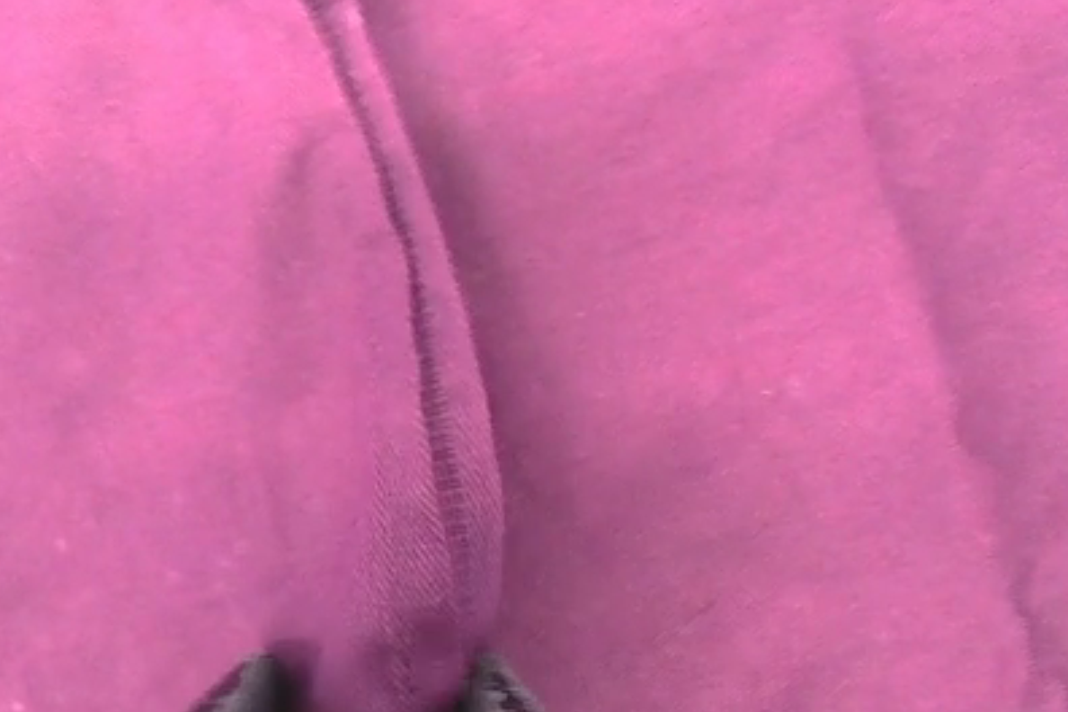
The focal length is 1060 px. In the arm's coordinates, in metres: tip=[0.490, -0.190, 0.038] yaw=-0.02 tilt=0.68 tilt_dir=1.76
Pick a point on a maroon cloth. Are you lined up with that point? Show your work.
Maroon cloth: at (694, 276)
Spot straight below the gripper: (374, 667)
Offset right in the image ~ 0.043 m
Offset up in the image ~ 0.055 m
Image right, in the arm's axes = (cos(yaw), sin(yaw)) = (cos(-0.02), sin(-0.02)) = (1.000, -0.020)
Image up, in the arm's axes = (-sin(yaw), cos(yaw)) = (0.020, 1.000)
Move = offset right * image right + offset up * image up = 0.043 * (1.000, -0.020) + 0.055 * (0.020, 1.000) = (0.044, 0.054) m
New position = tip + move = (0.490, -0.190) + (0.044, 0.054) = (0.534, -0.136) m
Length of the move = sqrt(0.044**2 + 0.054**2) = 0.070 m
Lined up (within 0.02 m)? 0.070 >= 0.02, so no
